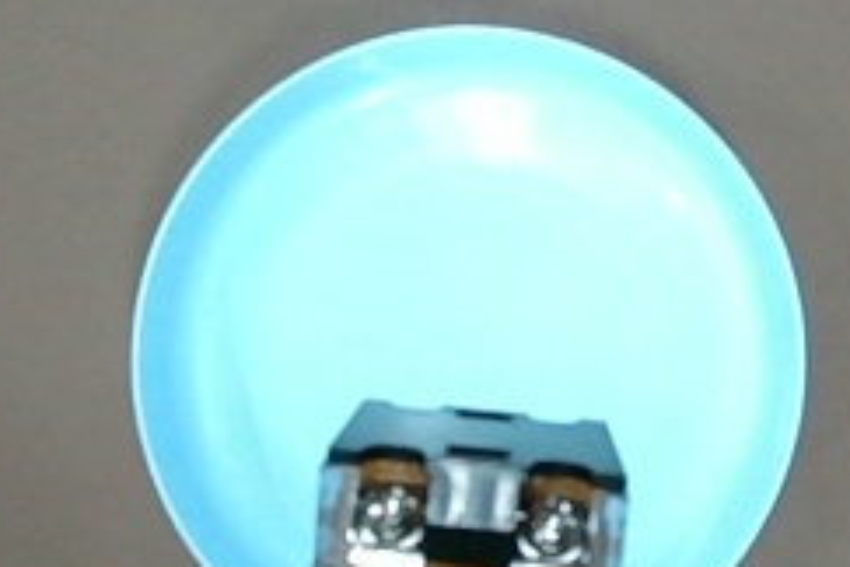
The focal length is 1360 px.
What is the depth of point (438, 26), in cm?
38.6
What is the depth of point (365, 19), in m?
0.385
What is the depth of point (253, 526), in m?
0.385
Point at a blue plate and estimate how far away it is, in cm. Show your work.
Position in the image: (466, 215)
Endpoints: (134, 327), (802, 349)
Span in pixels = √((802 - 134)² + (349 - 327)²) = 668 px
Physical span ≈ 18.4 cm
Distance = focal length × physical span / span in pixels = 1360 × 18.4 / 668 = 37.5 cm
